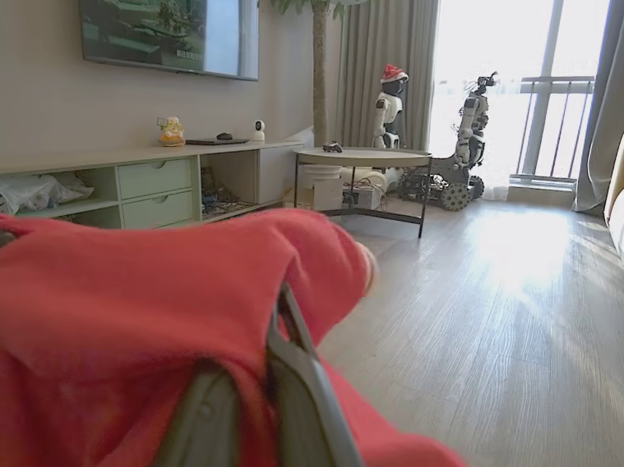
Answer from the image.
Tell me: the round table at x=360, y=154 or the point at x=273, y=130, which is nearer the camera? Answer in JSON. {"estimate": "round table at x=360, y=154"}
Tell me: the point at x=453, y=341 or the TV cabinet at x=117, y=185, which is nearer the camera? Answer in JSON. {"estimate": "point at x=453, y=341"}
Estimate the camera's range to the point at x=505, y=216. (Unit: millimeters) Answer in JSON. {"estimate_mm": 3034}
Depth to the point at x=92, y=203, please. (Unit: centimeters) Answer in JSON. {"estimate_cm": 150.3}
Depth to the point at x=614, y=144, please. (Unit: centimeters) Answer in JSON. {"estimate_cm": 300.5}
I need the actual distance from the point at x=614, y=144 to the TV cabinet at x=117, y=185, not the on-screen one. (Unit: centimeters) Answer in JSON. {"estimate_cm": 317.6}
